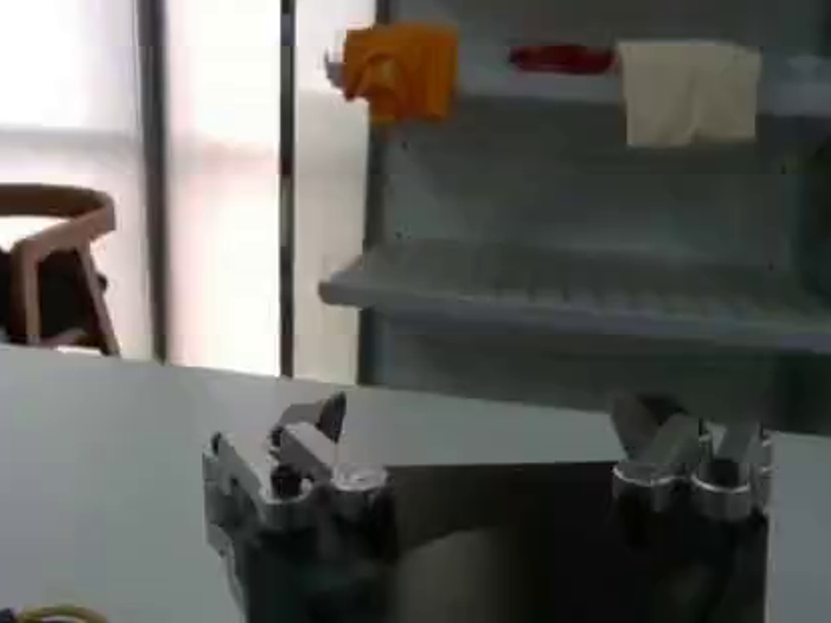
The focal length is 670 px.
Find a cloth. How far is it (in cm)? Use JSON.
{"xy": [691, 81], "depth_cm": 98.9}
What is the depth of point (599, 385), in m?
1.461
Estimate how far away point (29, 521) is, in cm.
37.4
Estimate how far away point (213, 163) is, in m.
1.786
